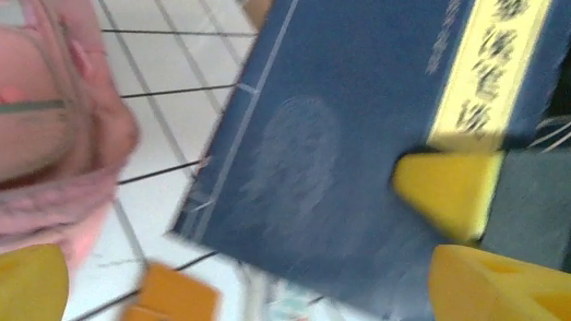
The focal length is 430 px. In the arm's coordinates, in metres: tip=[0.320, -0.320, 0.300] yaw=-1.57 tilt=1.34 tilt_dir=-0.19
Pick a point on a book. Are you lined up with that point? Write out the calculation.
Book: pixel (363, 96)
Spot straight below the gripper: below the picture
Offset right in the picture ≈ 0.062 m
Offset up in the picture ≈ 0.095 m
Picture right, in the arm's axes = (cos(yaw), sin(yaw)) = (cos(-1.57), sin(-1.57)) = (0.001, -1.000)
Picture up, in the arm's axes = (-sin(yaw), cos(yaw)) = (1.000, 0.001)
Move = offset right × picture right + offset up × picture up = 0.062 × (0.001, -1.000) + 0.095 × (1.000, 0.001) = (0.095, -0.062) m
New position = tip + move = (0.320, -0.320) + (0.095, -0.062) = (0.415, -0.382) m
Length of the move = √(0.095² + (-0.062)²) = 0.113 m
Lined up (within 0.02 m)? 0.113 ≥ 0.02, so no
